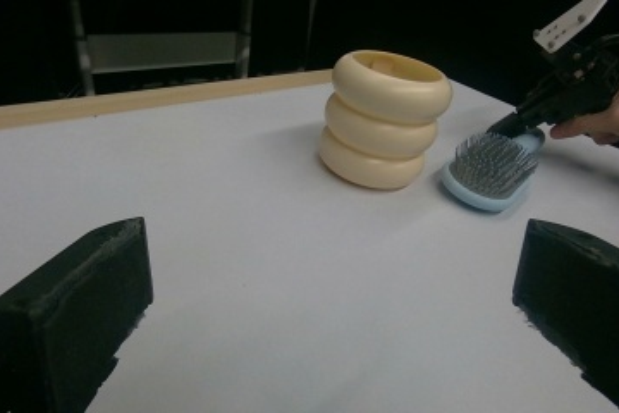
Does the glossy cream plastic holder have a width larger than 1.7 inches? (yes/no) yes
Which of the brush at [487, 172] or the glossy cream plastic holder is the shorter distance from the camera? the glossy cream plastic holder
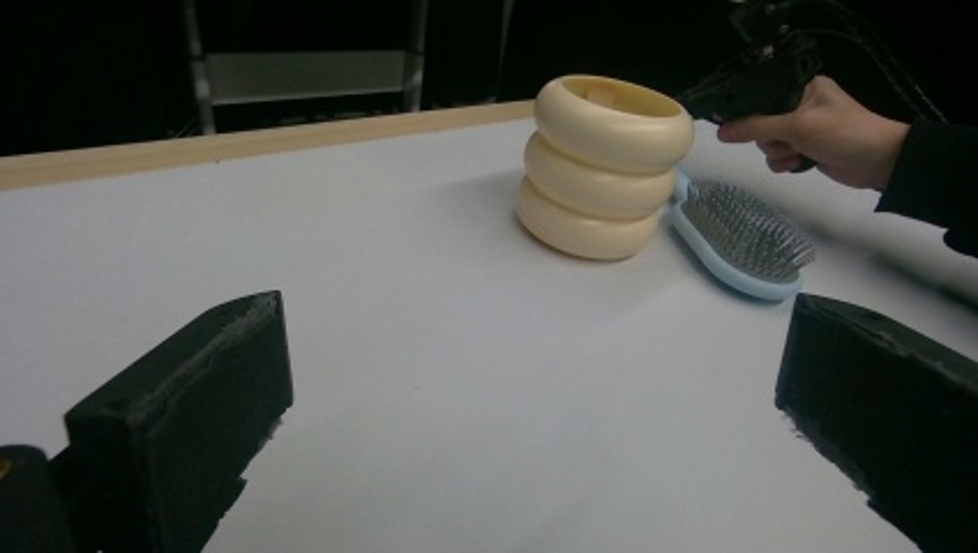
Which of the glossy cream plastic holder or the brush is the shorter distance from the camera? the glossy cream plastic holder
